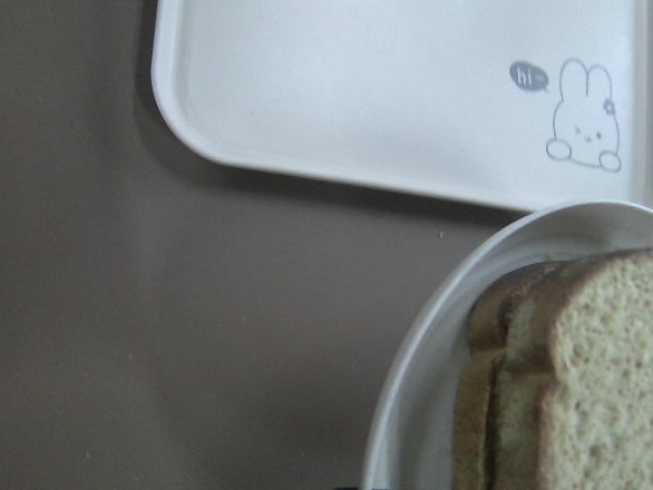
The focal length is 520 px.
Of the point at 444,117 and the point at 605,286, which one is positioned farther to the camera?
the point at 444,117

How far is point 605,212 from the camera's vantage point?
0.188 metres

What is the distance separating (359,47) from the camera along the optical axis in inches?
9.87

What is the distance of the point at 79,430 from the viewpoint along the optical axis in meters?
0.200

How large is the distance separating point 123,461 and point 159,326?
0.054 m

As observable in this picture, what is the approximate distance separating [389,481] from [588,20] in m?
0.289

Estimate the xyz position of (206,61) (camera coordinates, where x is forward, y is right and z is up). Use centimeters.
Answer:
(22.2, -5.1, 7.9)

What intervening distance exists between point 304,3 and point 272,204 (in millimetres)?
95

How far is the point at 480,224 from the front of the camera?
27.5 cm

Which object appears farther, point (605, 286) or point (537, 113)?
point (537, 113)

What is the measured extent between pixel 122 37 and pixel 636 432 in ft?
0.739

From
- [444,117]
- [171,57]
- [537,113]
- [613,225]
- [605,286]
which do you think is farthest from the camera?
[537,113]

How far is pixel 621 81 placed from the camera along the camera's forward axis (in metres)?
0.315

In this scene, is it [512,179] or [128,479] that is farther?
[512,179]

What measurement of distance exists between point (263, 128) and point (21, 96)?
0.095 meters

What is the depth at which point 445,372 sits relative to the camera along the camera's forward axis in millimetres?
172

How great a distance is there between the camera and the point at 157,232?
0.703ft

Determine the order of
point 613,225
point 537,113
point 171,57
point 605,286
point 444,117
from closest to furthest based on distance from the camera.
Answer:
point 605,286, point 613,225, point 171,57, point 444,117, point 537,113

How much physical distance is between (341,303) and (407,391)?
0.259 ft

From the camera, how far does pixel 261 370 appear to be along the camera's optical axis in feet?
0.746

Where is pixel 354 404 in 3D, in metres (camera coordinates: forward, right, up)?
(0.243, 0.013, -0.075)

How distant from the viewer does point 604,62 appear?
12.26 inches

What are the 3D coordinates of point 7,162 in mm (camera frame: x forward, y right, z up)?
(195, -121, 31)
